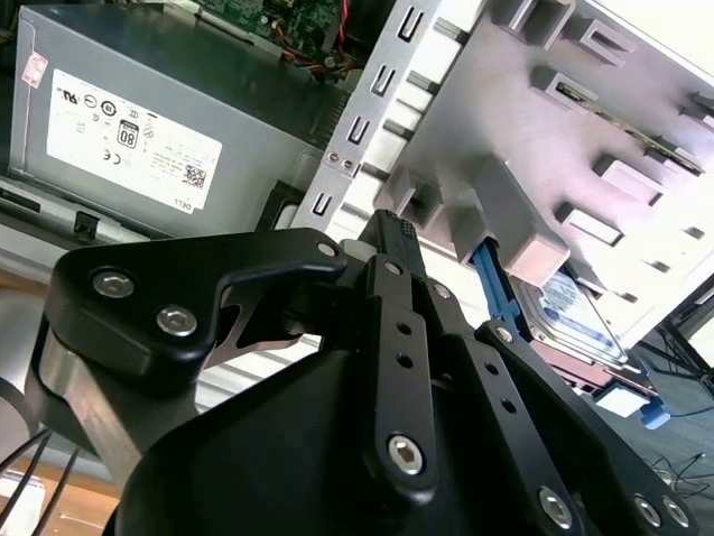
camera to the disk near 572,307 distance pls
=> 32.0 centimetres
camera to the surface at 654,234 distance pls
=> 39.1 centimetres
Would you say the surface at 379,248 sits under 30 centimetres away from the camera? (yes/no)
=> yes
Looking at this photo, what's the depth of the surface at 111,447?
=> 6.9 centimetres
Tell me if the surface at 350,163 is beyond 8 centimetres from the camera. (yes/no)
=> yes
